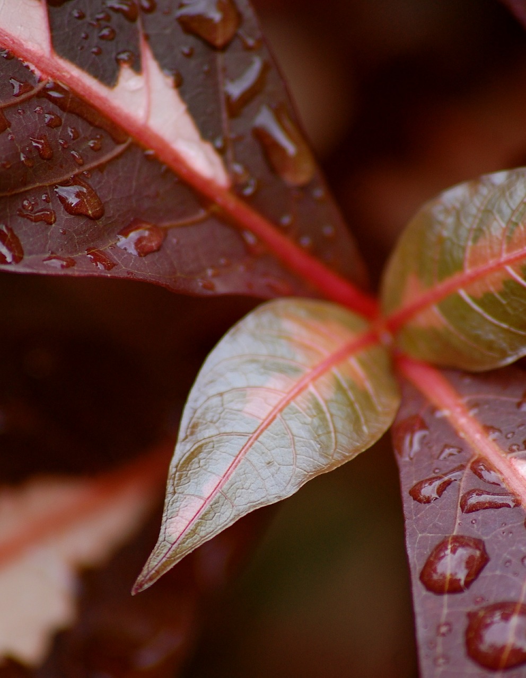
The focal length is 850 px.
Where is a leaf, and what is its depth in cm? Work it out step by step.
Pixel: (271, 418)
Edges: (135, 590), (361, 320)
Size in the image = √((361 − 135)² + (590 − 320)²) = 352 px
Real size ≈ 3.3 cm
Distance from the camera = focal length × real size ÷ size in the image = 850 × 3.3 ÷ 352 = 8.0 cm
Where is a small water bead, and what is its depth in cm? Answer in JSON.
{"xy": [283, 145], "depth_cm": 9.4}
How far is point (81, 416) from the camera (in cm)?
10.8
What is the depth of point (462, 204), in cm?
8.7
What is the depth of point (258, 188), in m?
0.094
